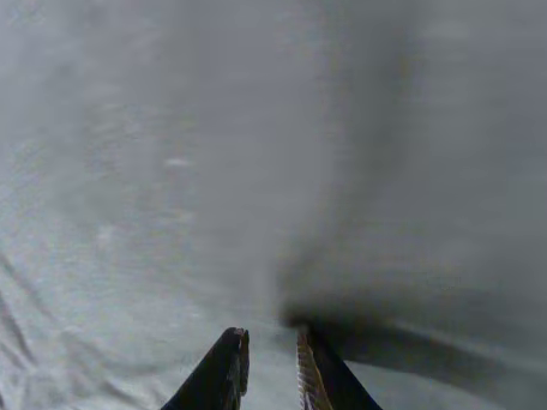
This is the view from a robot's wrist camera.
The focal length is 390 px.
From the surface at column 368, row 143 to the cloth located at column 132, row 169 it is 2.9 inches.
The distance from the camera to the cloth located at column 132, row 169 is 4.7 inches.
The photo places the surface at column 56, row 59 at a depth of 4.7 inches.
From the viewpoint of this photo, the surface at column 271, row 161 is 3.7 inches away.
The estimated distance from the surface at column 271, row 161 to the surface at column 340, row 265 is 1.2 inches.
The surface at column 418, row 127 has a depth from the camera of 3.0 inches.
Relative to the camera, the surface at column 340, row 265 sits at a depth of 3.8 inches.
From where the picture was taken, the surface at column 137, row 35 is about 3.9 inches away.
